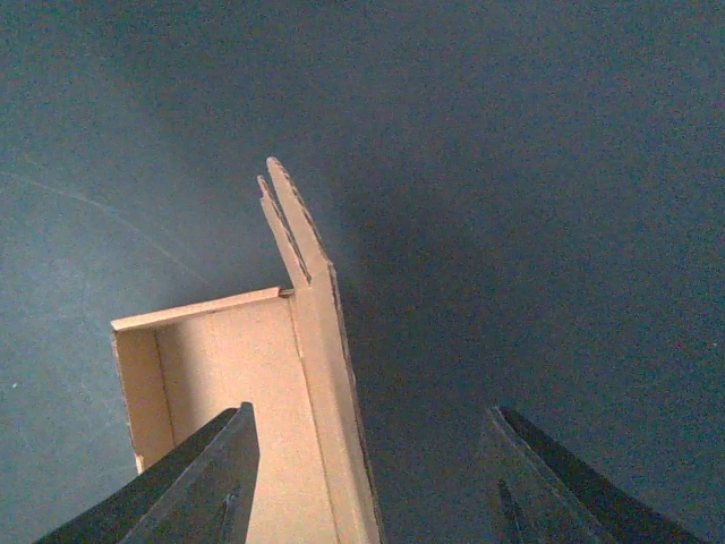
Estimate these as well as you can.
Along the camera's viewing axis, the spot at (700, 234) is 300 mm out.
The depth of the spot at (367, 385) is 285 mm.
From the lens, the spot at (528, 461) is about 68 mm away.
The distance from the camera to the spot at (629, 115) is 301 mm.
The camera is separated from the spot at (348, 112) by 292 mm.
